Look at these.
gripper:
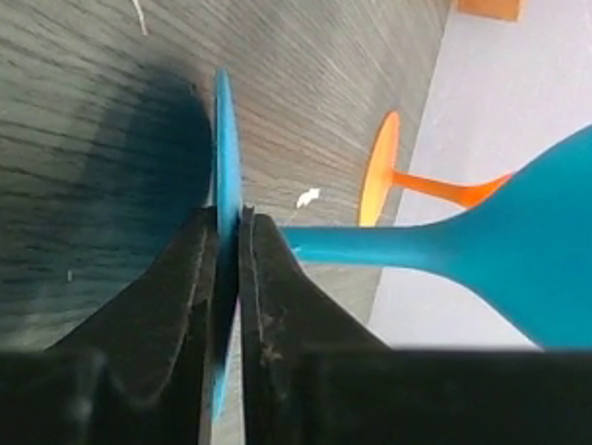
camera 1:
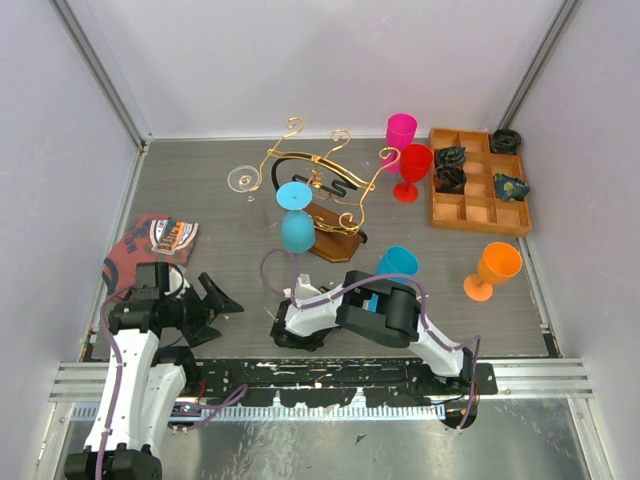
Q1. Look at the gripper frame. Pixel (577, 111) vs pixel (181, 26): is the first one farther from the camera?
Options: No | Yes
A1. Yes

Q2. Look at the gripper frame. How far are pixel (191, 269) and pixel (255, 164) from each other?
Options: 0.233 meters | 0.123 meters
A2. 0.123 meters

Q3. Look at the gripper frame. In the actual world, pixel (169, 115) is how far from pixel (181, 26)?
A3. 0.020 meters

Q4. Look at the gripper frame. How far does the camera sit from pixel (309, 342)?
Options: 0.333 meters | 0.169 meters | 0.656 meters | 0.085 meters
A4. 0.085 meters

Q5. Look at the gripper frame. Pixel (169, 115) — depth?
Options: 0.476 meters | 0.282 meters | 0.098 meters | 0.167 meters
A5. 0.167 meters

